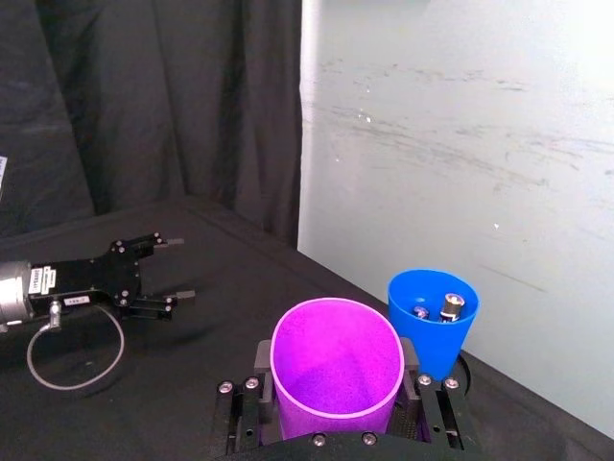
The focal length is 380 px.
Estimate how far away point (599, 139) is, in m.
0.54
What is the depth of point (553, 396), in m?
0.70
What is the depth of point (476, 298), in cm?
26.8
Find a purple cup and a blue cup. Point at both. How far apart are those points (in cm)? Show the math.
Purple cup: at (337, 370), depth ≈ 17.2 cm
Blue cup: at (434, 327), depth ≈ 24.4 cm
Difference across the image ≈ 6.9 cm
Depth difference = 24.4 - 17.2 = 7.2 cm
Total distance = sqrt(difference across the image^2 + depth difference^2) = sqrt(6.9^2 + 7.2^2) = 10.0 cm
